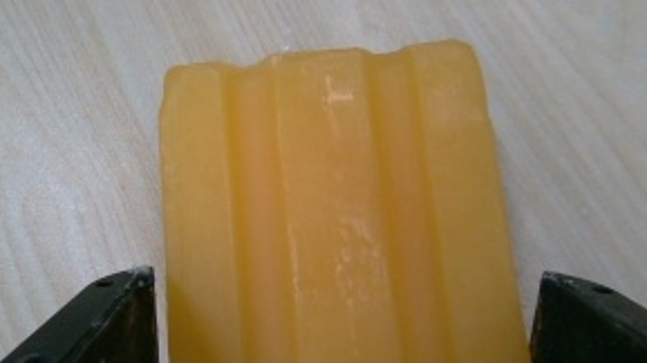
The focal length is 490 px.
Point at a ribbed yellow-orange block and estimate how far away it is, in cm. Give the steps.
Position in the image: (348, 292)
Opposite edges: (168, 305), (515, 282)
Apparent size = √((515 − 168)² + (305 − 282)²) = 348 px
Physical size ≈ 7.2 cm
Depth = focal length × physical size ÷ apparent size = 490 × 7.2 ÷ 348 = 10.1 cm
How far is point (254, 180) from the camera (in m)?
0.103
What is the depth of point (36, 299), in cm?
13.0
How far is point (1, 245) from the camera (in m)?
0.132
